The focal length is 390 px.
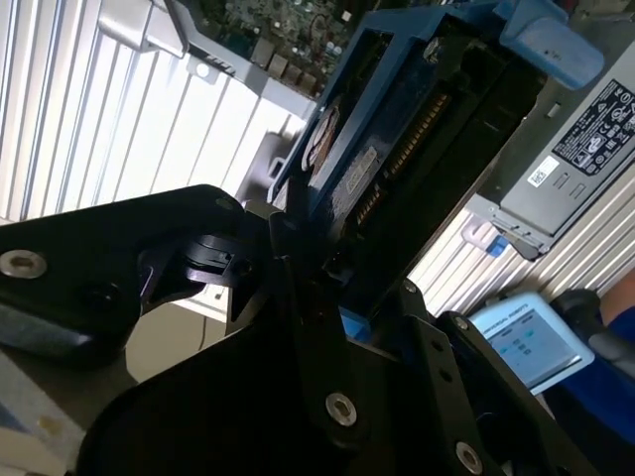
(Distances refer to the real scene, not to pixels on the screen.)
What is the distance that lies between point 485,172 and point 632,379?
652 mm

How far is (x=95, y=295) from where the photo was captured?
69 millimetres

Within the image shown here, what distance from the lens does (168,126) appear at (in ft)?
1.55

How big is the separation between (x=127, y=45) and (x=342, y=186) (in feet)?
0.81

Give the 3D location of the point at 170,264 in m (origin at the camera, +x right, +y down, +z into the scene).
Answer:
(-0.038, 0.007, 0.102)

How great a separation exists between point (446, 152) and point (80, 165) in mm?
524

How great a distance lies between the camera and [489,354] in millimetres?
109

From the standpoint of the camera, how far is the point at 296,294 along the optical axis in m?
0.09

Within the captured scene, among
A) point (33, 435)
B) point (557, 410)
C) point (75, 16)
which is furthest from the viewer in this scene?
point (557, 410)

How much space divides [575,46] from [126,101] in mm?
482

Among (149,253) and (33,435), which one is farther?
(149,253)

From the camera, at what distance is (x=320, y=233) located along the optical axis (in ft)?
0.41

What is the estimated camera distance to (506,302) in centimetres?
56.6

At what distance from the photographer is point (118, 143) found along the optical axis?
0.48 m

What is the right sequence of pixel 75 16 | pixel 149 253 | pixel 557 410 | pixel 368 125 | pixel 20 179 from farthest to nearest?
pixel 557 410 → pixel 20 179 → pixel 75 16 → pixel 368 125 → pixel 149 253

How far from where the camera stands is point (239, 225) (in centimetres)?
11.1

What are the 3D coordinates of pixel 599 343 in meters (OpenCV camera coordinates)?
(0.415, 0.157, 0.568)

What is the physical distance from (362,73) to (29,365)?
15.1 centimetres

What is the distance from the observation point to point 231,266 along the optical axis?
4.31 inches

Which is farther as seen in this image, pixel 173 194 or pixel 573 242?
pixel 573 242

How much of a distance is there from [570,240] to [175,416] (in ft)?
2.04

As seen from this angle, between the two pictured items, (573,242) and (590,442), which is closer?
(573,242)

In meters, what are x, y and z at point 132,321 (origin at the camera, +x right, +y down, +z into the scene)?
(-0.032, 0.015, 0.068)
